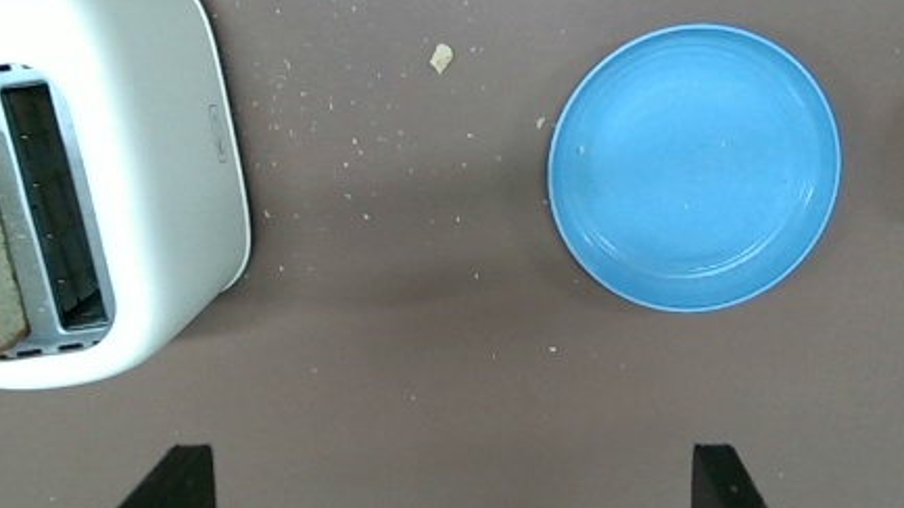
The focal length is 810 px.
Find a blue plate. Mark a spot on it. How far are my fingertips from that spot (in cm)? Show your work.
Where the fingertips would meet: at (456, 461), depth: about 16.4 cm
Blue plate: at (694, 162), depth: about 56.3 cm
Forward = object depth - fingertip depth = 56.3 - 16.4 = 39.9 cm
Right of the fingertips: about 14.0 cm
Down from the fingertips: about -5.8 cm
Straight-line distance = sqrt(forward^2 + right^2 + down^2) = sqrt(39.9^2 + 14.0^2 + (-5.8)^2) = 42.7 cm
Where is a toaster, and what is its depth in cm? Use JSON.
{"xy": [80, 63], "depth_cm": 39.3}
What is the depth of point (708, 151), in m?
0.562
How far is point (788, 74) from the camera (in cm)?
54.2
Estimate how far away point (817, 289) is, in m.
0.588
